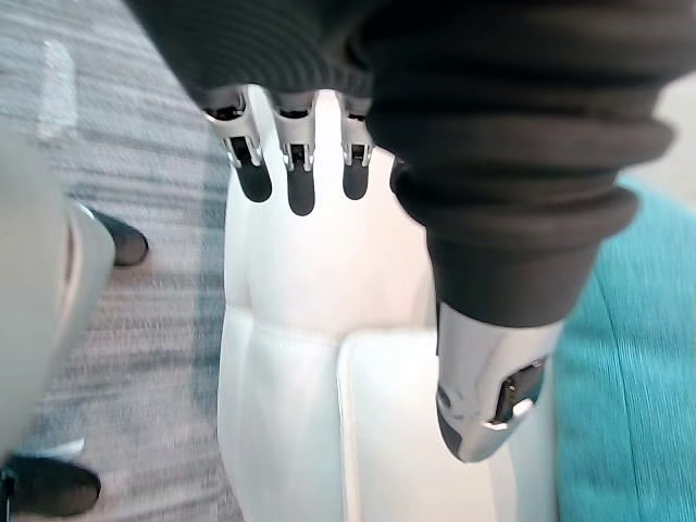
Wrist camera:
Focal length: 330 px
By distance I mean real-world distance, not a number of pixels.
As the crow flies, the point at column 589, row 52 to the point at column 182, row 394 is 62.4 cm.
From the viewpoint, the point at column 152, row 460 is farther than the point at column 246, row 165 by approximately 35.7 cm.
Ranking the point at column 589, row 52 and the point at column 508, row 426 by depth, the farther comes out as the point at column 508, row 426.
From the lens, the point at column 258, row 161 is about 15.3 cm away.
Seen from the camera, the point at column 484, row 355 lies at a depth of 6.4 cm.
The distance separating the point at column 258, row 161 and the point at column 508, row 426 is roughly 14.1 cm.
